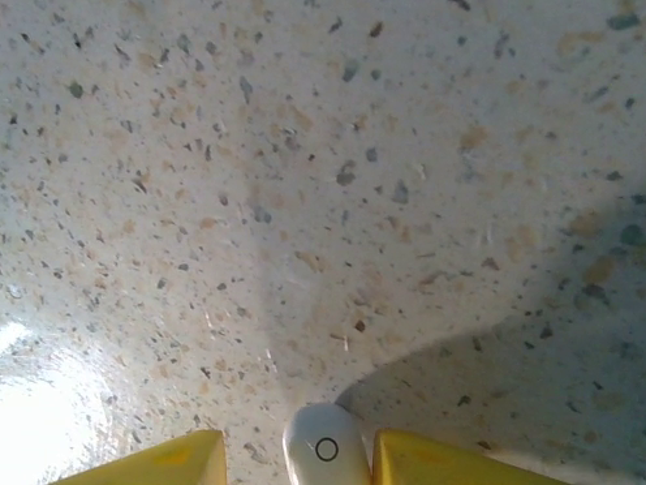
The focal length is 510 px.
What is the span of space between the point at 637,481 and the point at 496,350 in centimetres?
2.9

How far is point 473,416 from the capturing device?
0.089 meters

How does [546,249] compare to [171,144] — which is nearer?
[546,249]

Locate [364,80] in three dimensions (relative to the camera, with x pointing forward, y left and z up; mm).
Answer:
(82, -6, 25)

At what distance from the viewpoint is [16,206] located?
4.89 inches

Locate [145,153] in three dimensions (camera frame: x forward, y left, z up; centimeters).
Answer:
(10.3, 3.6, 1.8)

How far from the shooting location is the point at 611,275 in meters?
0.075

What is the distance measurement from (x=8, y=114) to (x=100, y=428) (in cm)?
8.5

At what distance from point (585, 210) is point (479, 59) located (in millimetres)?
26

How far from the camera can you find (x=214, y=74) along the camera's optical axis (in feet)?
0.301

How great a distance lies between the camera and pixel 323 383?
10.0 centimetres

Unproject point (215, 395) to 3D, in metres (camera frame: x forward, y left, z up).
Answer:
(0.113, 0.024, -0.035)

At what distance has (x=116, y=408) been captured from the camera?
0.129 meters

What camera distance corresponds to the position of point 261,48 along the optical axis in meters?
0.087

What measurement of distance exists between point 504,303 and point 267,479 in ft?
0.224

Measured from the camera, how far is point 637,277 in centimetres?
7.4

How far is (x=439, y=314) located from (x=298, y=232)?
1.12 inches

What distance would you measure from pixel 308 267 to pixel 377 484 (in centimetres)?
4.0

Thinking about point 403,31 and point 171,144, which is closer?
point 403,31

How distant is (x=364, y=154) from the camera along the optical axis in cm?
8.5

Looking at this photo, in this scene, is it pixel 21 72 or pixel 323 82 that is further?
pixel 21 72
